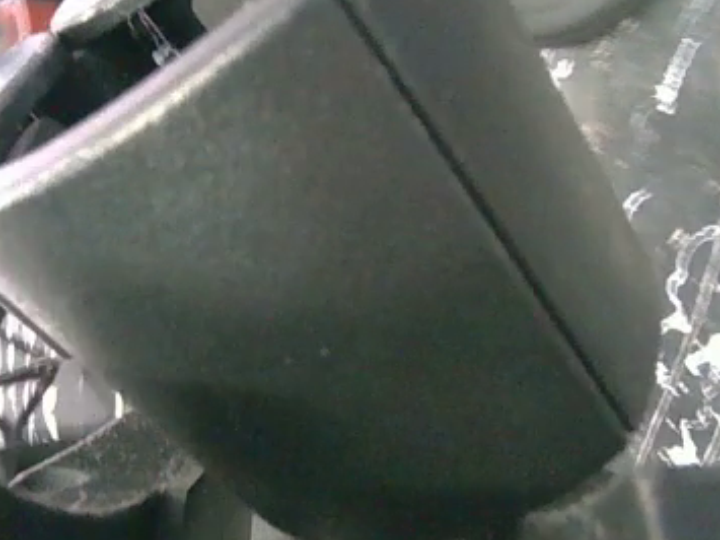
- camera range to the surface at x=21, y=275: 5.8 centimeters
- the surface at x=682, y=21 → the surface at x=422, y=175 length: 27.2 centimeters
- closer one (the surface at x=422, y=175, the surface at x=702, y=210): the surface at x=422, y=175
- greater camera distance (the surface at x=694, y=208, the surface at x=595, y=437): the surface at x=694, y=208
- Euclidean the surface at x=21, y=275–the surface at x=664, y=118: 28.2 centimeters
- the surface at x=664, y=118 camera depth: 29.7 centimeters
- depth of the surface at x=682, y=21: 28.8 centimeters
